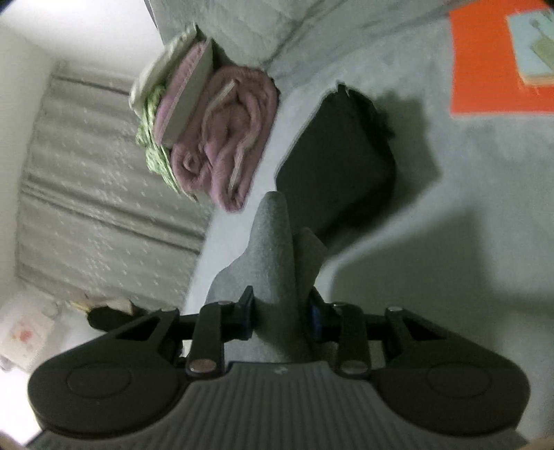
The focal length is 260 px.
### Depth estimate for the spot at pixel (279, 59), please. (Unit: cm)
64.3

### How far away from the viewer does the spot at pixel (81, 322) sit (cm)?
208.7

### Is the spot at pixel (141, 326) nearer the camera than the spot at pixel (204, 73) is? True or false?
True

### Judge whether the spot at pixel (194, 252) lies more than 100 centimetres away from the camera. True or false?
True

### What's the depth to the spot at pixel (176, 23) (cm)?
67.8

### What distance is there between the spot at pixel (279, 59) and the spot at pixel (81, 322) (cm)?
303.5

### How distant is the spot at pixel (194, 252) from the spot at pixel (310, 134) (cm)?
233.8

